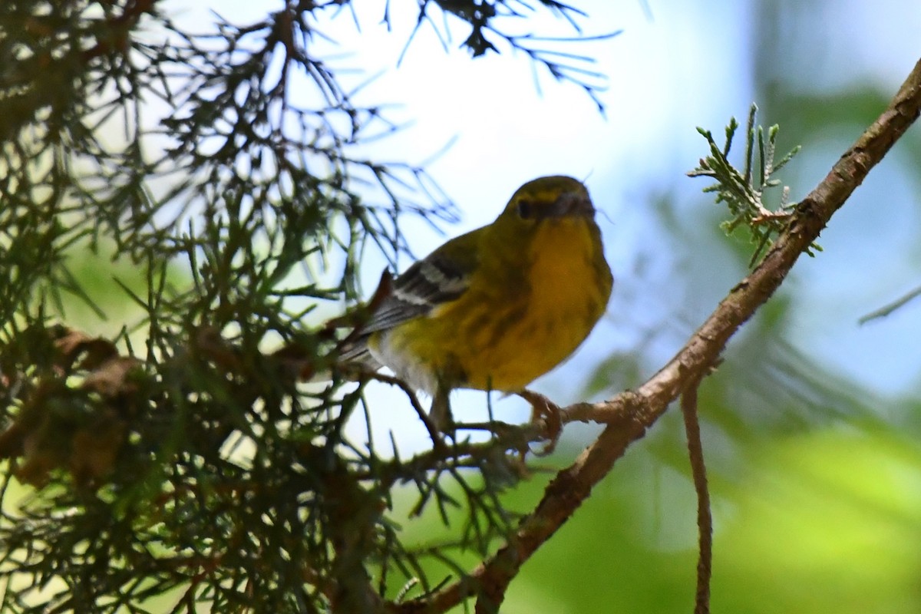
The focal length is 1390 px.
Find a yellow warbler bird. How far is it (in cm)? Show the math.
Location: (493, 299)
Edge pixels: (374, 369), (597, 227)
Size in the image = sqrt((597 - 374)^2 + (369 - 227)^2) = 264 px
Physical size: about 7.0 cm
Distance from the camera = focal length * physical size / size in the image = 1390 * 7.0 / 264 = 36.9 cm
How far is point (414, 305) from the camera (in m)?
0.385
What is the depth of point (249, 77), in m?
0.285
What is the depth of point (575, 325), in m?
0.362
